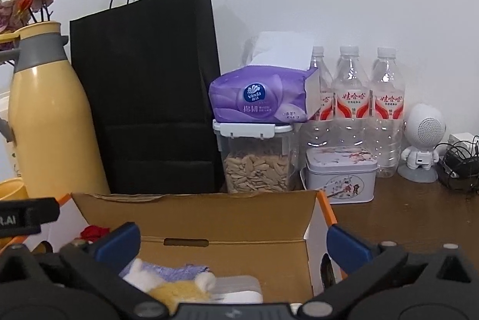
Rotate this image 180 degrees: would the purple tissue pack then appear higher than the yellow mug?
(A) no
(B) yes
Answer: (A)
Which of the yellow mug or the purple tissue pack has the larger y coordinate if y increases downward in the image?
(A) the purple tissue pack
(B) the yellow mug
Answer: (B)
Hit the yellow mug sideways toward the farthest side edge of the frame. Which way is that, right or left?
(A) left
(B) right
Answer: (B)
Which way would a fan aimed from the yellow mug at the purple tissue pack push the air, left or right as seen by the camera?
(A) left
(B) right
Answer: (B)
